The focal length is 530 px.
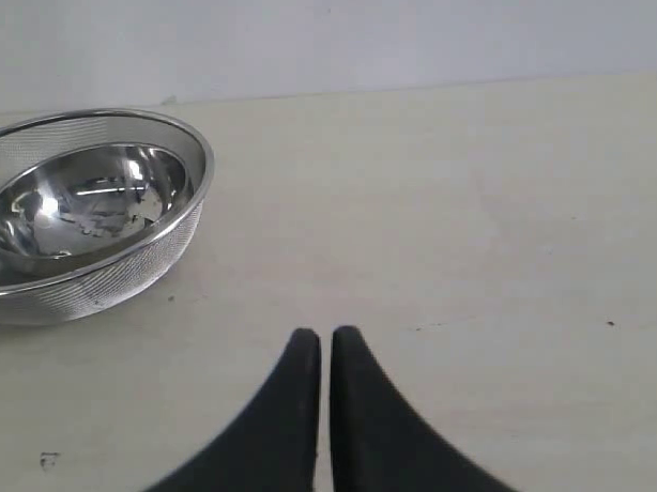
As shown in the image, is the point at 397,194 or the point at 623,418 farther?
the point at 397,194

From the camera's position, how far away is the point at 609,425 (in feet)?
0.88

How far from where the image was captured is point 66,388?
1.058ft

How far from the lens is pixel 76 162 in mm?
439

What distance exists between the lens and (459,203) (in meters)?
0.44

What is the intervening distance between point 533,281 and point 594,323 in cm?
4.6

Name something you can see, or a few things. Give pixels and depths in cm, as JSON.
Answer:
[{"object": "strainer bowl", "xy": [90, 209], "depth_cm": 43.4}]

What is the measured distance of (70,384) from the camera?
32.5 cm

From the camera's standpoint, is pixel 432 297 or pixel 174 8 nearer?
pixel 432 297

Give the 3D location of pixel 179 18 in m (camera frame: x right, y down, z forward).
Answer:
(-0.161, -0.245, 0.564)

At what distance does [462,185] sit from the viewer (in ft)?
1.50

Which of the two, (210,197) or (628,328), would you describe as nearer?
(628,328)

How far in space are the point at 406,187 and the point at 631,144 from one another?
8.46 inches

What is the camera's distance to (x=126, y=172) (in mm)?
441

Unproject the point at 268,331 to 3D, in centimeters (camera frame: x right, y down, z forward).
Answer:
(-3.9, 5.5, 34.2)

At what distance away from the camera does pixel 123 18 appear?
22.22 inches

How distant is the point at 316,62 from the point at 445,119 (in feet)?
0.54

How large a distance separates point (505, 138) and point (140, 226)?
351mm
